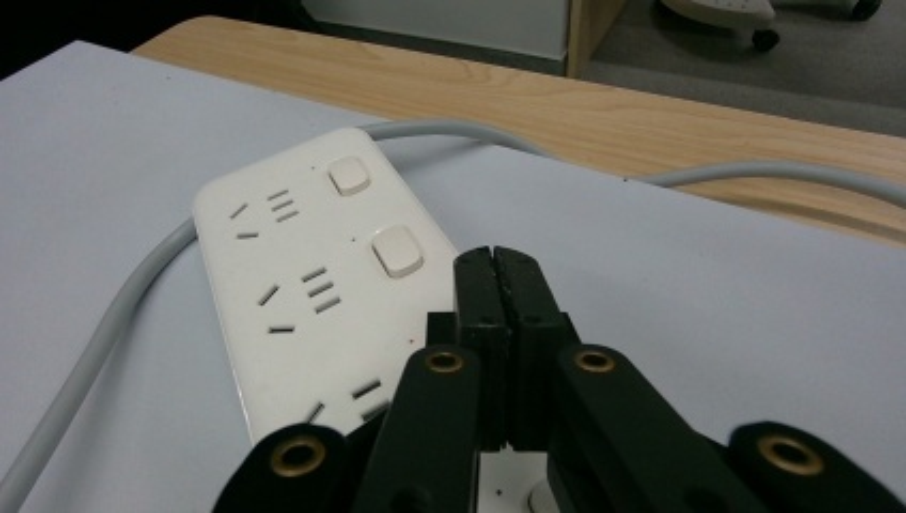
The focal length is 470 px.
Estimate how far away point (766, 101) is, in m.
1.182
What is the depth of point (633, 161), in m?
0.226
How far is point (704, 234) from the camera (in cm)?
16.8
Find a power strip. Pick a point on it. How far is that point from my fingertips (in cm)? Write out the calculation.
Where the fingertips would meet: pixel (488, 283), depth ≈ 11.2 cm
Power strip: pixel (327, 251), depth ≈ 14.3 cm
Forward = object depth - fingertip depth = 14.3 - 11.2 = 3.1 cm
Right of the fingertips ≈ -4.7 cm
Down from the fingertips ≈ -0.8 cm
Total distance = √(forward² + right² + down²) = √(3.1² + (-4.7)² + (-0.8)²) = 5.7 cm
